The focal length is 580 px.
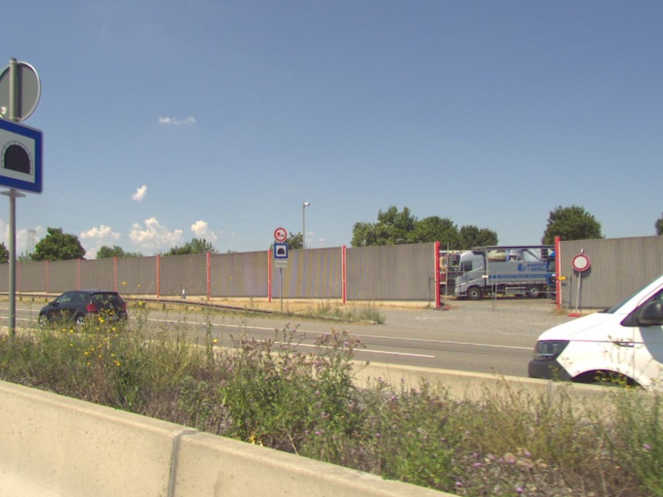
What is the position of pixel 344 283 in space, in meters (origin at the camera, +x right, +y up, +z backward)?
(0.73, -2.06, -35.29)

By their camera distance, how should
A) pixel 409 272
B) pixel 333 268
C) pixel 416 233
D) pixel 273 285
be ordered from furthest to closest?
1. pixel 416 233
2. pixel 273 285
3. pixel 333 268
4. pixel 409 272

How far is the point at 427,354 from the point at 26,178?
32.3 feet

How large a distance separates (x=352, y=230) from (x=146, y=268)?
18.0 metres

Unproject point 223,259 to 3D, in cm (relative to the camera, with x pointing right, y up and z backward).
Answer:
(-769, -76, -4123)

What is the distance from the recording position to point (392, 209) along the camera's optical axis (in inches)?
1964

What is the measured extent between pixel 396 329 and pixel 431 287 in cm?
1013

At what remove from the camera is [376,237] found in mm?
48608

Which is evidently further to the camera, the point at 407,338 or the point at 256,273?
the point at 256,273

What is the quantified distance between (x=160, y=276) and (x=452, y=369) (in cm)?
3748

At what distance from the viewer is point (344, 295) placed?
3527cm

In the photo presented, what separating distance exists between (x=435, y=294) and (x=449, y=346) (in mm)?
15848

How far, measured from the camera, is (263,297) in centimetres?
3893

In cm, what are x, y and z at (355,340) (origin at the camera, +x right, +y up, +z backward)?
(70, -267, -1740)

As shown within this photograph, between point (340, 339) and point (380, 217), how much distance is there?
106 ft

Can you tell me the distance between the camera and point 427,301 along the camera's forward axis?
3207cm

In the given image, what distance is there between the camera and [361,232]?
48600 millimetres

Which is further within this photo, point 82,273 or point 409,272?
point 82,273

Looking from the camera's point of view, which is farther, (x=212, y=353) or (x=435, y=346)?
(x=435, y=346)

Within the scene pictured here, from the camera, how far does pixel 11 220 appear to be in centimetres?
696

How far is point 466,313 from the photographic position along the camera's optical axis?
28982mm

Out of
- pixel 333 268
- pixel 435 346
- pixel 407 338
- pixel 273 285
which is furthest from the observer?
pixel 273 285

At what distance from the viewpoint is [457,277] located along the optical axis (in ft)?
147
